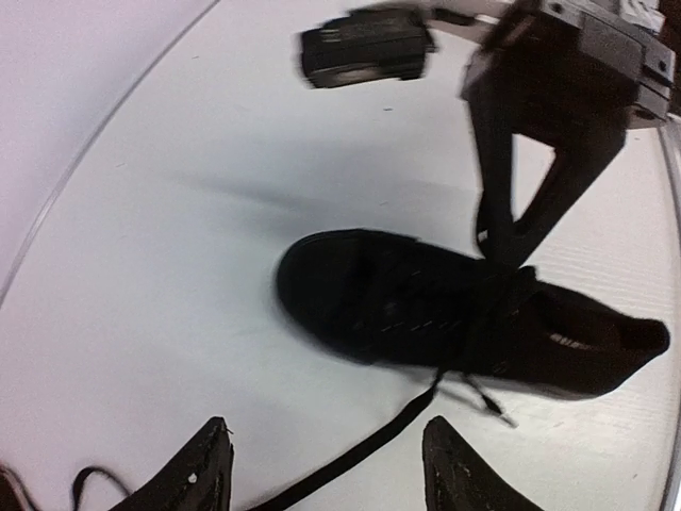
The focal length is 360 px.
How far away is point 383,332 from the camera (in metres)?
0.202

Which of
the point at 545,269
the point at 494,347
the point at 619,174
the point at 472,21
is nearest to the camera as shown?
the point at 472,21

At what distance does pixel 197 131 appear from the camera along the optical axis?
0.377 m

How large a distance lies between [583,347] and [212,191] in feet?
1.058

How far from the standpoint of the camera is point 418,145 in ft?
1.016

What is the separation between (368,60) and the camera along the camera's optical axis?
0.122 metres

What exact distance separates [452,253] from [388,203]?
80mm

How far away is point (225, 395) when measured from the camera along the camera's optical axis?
0.242m

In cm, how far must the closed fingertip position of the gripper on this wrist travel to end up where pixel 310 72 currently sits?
12.4

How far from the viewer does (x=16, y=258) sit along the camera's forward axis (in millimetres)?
371

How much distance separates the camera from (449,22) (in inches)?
5.15

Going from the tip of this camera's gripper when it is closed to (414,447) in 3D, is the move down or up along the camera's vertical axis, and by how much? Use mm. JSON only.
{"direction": "down", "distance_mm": 75}

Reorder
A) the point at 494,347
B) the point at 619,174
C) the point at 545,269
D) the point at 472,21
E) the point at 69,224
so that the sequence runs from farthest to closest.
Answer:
the point at 69,224, the point at 619,174, the point at 545,269, the point at 494,347, the point at 472,21

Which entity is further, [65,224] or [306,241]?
[65,224]

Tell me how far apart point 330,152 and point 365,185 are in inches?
2.01

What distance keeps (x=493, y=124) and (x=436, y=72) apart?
0.274 metres

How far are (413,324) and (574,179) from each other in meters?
0.115

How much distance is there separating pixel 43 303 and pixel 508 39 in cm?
46.3

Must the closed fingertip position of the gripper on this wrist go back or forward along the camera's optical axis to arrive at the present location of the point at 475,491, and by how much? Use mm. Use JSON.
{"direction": "back", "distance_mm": 36}

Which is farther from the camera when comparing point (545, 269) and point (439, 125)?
point (439, 125)

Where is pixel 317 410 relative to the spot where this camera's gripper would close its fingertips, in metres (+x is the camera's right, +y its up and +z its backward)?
(-0.010, -0.057, -0.134)

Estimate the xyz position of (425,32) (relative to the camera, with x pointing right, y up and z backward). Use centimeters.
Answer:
(3.6, 8.2, -11.8)

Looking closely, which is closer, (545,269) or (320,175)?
(545,269)

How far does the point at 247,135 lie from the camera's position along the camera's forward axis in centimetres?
35.6

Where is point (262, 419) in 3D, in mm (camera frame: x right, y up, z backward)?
(-48, -119, -230)

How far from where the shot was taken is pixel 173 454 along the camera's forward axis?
22.7 cm

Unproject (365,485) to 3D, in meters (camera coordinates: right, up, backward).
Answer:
(0.022, -0.152, -0.199)
